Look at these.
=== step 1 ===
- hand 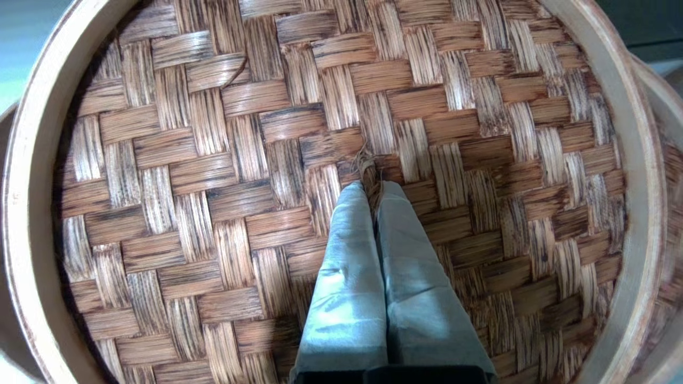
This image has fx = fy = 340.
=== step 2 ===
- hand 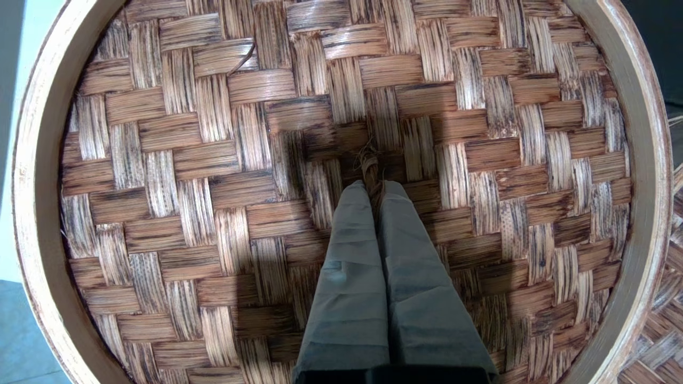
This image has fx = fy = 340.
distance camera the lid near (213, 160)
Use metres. roughly 0.132 m
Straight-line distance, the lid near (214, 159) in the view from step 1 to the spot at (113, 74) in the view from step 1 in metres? roughly 0.053 m
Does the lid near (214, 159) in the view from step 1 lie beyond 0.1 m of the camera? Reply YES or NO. YES
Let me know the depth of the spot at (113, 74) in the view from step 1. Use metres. roughly 0.141 m
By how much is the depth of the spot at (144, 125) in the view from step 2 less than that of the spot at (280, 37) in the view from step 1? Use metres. 0.020 m
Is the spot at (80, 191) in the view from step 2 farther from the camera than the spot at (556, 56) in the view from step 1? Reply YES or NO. NO
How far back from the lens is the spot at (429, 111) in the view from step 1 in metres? roughly 0.158 m
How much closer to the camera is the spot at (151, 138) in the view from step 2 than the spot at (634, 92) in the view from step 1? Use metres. 0.024 m
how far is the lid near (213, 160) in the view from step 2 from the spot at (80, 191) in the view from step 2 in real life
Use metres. roughly 0.053 m
